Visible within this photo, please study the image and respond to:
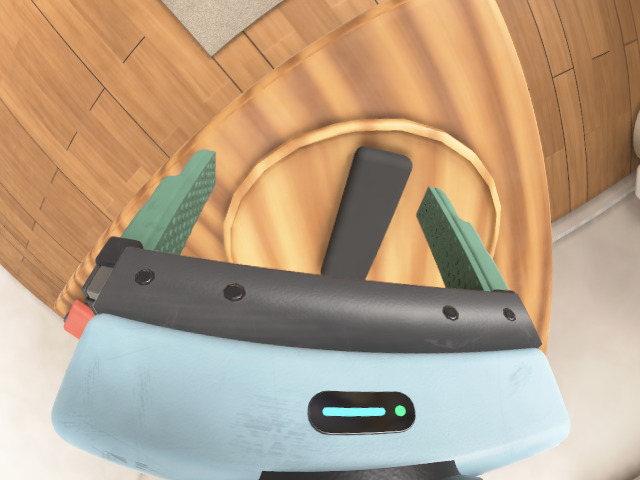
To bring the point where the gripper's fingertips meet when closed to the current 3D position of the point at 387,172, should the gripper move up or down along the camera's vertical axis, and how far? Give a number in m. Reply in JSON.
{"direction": "up", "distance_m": 0.025}

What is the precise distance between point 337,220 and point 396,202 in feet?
0.180

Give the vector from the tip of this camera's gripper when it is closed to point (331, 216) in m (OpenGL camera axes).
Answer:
(0.009, -0.007, -0.130)

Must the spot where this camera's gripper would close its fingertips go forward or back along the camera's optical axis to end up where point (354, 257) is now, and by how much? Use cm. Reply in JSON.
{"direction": "forward", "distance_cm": 13.9}

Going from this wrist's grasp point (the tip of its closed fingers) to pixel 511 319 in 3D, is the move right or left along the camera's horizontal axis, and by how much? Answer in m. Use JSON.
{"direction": "right", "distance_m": 0.050}

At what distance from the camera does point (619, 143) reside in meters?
0.896

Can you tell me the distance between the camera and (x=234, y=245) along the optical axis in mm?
300

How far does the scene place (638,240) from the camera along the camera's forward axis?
33.04 inches

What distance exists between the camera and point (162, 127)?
0.936 metres

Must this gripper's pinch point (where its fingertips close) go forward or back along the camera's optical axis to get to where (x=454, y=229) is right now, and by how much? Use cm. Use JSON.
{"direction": "back", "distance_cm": 2.8}

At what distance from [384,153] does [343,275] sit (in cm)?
13.4

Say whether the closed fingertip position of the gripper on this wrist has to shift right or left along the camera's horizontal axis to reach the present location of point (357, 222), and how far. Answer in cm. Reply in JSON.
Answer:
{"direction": "right", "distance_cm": 3.2}

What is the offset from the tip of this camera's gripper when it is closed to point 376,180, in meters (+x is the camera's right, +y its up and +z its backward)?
(0.044, 0.019, -0.085)

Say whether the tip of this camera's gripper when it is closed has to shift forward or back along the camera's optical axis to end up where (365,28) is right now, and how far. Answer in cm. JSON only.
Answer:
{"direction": "forward", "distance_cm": 3.0}

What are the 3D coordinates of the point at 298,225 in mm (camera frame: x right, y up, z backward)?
(-21, 14, -286)

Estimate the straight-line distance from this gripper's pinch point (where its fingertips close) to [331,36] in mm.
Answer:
130

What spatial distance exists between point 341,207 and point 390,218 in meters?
0.045

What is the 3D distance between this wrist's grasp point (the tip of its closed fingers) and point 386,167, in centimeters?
9.7

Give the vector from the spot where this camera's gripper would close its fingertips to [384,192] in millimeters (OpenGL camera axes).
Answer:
(52, 10, -92)

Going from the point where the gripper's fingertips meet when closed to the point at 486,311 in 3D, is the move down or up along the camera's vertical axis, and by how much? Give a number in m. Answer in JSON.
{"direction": "down", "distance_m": 0.048}
